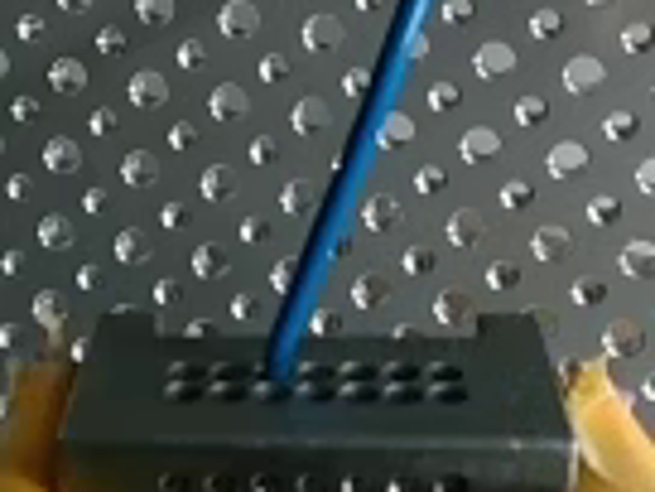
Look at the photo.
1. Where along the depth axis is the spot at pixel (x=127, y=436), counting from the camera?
The depth is 11.8 cm.
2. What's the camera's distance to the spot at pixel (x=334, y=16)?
The spot at pixel (x=334, y=16) sits about 33.0 cm away.
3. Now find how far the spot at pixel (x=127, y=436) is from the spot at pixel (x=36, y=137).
Just about 24.3 cm.
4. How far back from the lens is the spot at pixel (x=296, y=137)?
About 33.9 cm.
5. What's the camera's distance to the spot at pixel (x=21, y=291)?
Depth: 36.4 cm.
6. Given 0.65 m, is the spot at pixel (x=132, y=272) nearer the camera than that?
Yes.
